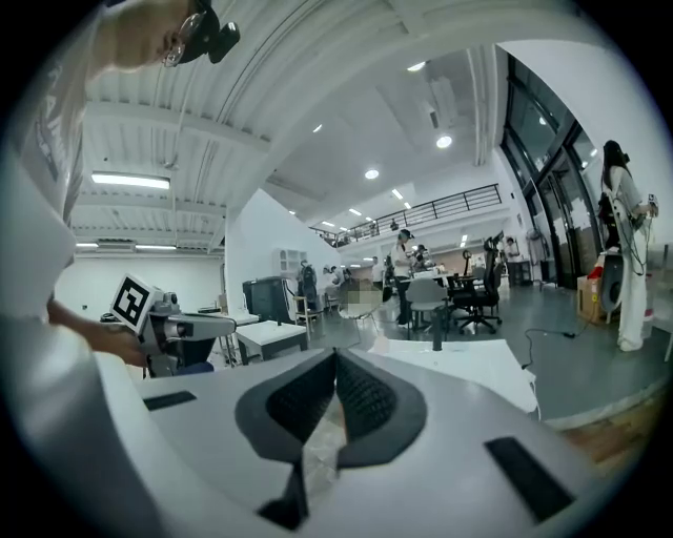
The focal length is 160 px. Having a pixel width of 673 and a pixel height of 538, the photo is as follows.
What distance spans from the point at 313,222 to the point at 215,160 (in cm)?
713.4

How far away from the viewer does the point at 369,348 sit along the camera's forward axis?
1823 mm

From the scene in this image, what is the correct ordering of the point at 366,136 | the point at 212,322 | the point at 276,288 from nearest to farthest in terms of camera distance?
the point at 212,322
the point at 276,288
the point at 366,136

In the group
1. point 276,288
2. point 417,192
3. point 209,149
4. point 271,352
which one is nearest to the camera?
point 271,352

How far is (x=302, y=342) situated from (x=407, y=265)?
195.0 centimetres

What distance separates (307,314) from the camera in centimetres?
230.8

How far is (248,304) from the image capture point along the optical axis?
2.547 metres

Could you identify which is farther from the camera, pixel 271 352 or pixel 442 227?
pixel 442 227

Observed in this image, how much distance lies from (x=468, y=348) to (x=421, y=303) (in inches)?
49.96

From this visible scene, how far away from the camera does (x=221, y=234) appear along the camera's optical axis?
329.9cm

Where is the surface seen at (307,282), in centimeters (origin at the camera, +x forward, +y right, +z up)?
(342.8, -67.6, -27.7)

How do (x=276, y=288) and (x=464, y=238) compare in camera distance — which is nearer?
(x=276, y=288)

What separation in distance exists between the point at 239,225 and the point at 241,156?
1.266 meters

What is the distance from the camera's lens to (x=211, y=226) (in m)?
3.241

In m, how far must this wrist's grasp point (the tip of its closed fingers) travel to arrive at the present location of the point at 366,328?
2.758

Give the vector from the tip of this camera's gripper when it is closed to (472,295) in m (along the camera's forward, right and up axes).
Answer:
(1.417, 1.583, -0.256)

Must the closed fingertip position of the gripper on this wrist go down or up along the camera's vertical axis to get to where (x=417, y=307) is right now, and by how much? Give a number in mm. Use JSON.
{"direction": "down", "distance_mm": 388}

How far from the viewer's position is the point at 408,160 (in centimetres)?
539.9

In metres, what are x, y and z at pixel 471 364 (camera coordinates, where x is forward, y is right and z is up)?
(0.446, 0.510, -0.363)

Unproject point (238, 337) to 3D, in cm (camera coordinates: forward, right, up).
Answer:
(133.6, -98.4, -67.2)

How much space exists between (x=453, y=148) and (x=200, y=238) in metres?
8.677

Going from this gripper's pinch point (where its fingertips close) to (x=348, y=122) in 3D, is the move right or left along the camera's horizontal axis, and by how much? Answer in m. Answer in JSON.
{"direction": "right", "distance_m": 0.315}

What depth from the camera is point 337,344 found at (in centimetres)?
208.8

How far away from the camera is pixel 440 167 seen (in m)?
4.824

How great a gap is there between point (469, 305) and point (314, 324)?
2.811 m

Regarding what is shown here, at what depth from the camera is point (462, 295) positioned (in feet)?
5.758

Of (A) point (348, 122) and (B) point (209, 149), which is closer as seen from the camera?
(B) point (209, 149)
